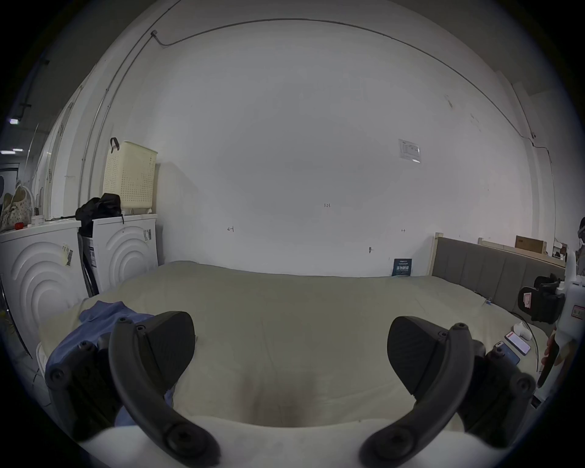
- What's the distance from my viewpoint to the point at <193, 252>? A rough figure will do.
- 116cm
- For this image, is the point at <433, 313> less than 100cm away from the camera?
- Yep
- Along the viewing direction, how far away is the point at <200, 308>? A rough figure will do.
- 58cm
- Can you tell how far the point at <330, 116> is from the camera? A rough figure will do.
- 103cm
